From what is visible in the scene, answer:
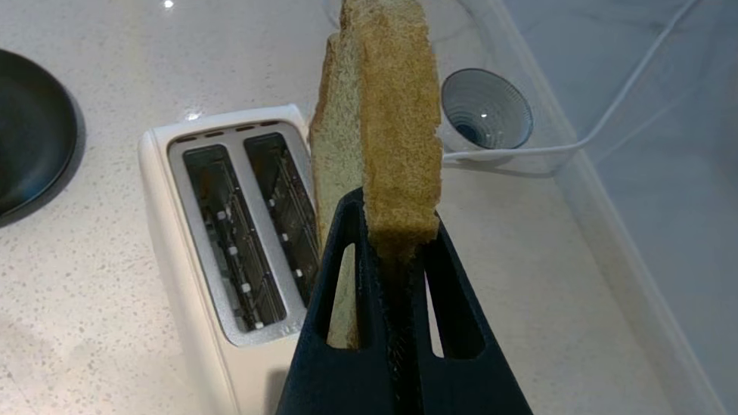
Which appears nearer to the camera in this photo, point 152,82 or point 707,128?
point 707,128

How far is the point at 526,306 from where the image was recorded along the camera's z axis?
21.27 inches

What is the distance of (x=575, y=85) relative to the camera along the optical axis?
0.60 meters

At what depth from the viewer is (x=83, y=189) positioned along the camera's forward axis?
0.44 m

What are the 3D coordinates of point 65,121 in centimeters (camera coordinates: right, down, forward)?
(-29.1, -8.3, 45.1)

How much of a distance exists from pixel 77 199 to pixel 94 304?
104 mm

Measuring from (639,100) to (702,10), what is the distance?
0.10 m

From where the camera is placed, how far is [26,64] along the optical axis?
0.46 m

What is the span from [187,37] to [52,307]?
1.093 ft

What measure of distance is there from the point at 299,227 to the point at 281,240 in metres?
0.01

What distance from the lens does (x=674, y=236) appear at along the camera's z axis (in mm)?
520

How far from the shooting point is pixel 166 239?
295 millimetres

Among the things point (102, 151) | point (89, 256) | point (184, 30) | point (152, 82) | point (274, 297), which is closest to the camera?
point (274, 297)

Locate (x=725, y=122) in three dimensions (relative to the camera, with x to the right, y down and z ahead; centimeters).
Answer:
(32.1, -7.6, 46.3)

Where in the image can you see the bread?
(392, 107)

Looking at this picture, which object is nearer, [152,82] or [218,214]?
[218,214]

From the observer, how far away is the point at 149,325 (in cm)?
41.1

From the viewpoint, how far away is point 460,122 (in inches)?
23.73
